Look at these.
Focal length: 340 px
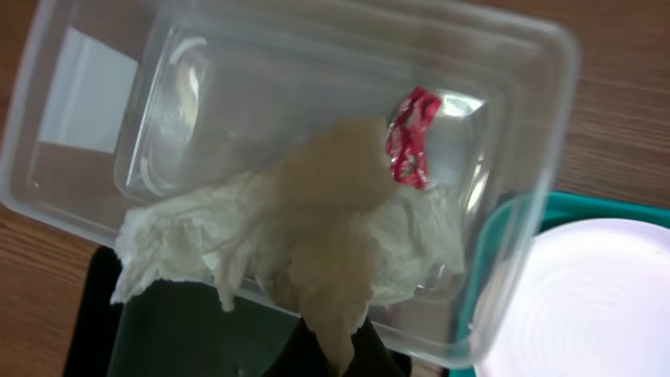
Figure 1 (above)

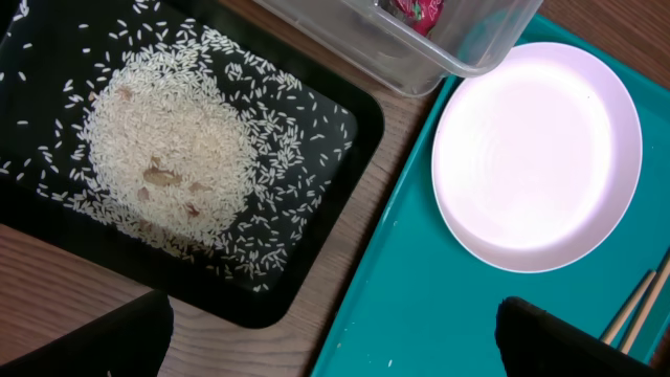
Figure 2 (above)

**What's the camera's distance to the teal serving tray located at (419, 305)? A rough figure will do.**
Close to 30 centimeters.

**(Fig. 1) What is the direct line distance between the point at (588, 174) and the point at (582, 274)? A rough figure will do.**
Just about 8 centimeters.

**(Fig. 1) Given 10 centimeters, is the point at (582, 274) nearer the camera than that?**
no

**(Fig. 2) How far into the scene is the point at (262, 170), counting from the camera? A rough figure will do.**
It's about 27 centimeters away.

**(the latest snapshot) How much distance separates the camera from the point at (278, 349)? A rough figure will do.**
Close to 29 centimeters.

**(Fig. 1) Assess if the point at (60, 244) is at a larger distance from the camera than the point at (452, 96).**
yes

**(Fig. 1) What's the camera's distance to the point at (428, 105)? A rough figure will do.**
26 centimeters.

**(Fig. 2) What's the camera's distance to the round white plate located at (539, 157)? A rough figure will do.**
Approximately 29 centimeters.

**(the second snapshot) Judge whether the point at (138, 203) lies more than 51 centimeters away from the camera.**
no

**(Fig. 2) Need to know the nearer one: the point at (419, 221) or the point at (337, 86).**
The point at (337, 86) is closest.

